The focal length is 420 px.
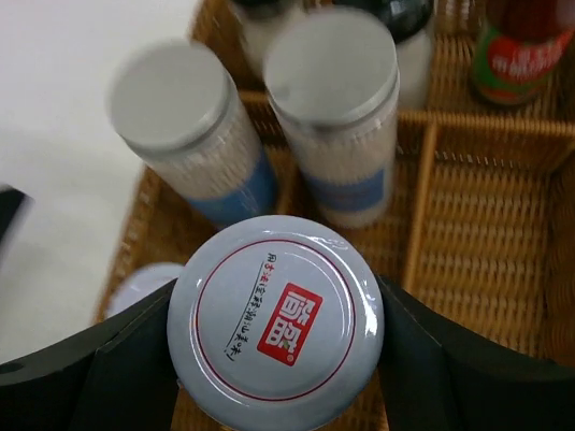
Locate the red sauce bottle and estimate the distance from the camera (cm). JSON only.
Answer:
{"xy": [528, 23], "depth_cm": 22.7}

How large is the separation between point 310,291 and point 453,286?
0.654 feet

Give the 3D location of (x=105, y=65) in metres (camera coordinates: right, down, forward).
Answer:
(-0.180, -0.149, 0.425)

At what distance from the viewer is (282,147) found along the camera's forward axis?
0.344 metres

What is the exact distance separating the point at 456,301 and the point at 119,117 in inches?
9.01

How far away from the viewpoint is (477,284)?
0.908ft

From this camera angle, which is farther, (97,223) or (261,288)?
(97,223)

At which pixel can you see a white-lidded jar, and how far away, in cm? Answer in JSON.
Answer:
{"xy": [276, 319], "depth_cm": 11.1}

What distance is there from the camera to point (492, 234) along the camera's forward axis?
0.286 meters

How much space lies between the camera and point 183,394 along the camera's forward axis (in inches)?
11.65

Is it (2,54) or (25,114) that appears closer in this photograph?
(25,114)

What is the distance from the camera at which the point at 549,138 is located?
255mm

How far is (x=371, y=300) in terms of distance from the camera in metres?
0.113

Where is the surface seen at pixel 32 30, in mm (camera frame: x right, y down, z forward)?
(-275, -199, 464)

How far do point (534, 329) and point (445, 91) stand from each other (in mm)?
186

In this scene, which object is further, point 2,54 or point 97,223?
point 2,54

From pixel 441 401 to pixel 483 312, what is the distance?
221 millimetres

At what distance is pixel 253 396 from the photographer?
0.350ft

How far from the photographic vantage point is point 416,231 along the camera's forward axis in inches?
9.79
